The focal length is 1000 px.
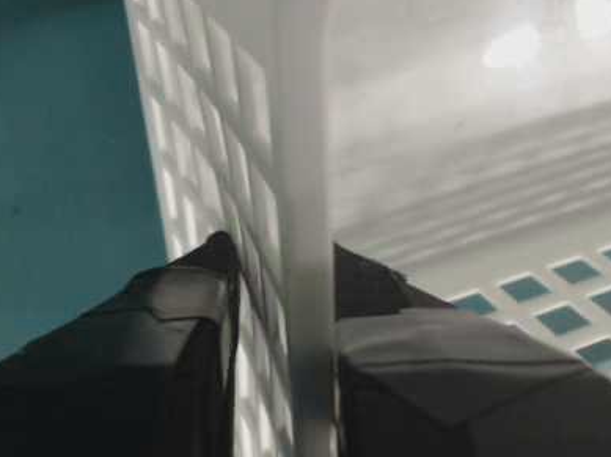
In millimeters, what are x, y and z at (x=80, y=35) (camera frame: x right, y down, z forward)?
(-51, -44, 228)

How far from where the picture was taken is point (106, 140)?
0.784 ft

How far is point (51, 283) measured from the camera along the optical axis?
24.6cm

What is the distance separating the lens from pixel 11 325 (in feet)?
0.808

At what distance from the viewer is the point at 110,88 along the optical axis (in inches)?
9.25

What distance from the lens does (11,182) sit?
0.766 ft

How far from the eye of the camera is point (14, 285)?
0.243m

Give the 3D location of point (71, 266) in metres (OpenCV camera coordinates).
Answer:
(-0.058, 0.009, 0.247)

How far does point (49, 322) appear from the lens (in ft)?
0.819

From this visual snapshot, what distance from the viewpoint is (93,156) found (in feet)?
0.785

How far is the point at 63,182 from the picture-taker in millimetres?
239

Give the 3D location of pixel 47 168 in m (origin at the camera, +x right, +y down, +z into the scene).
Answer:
(-0.061, -0.014, 0.236)
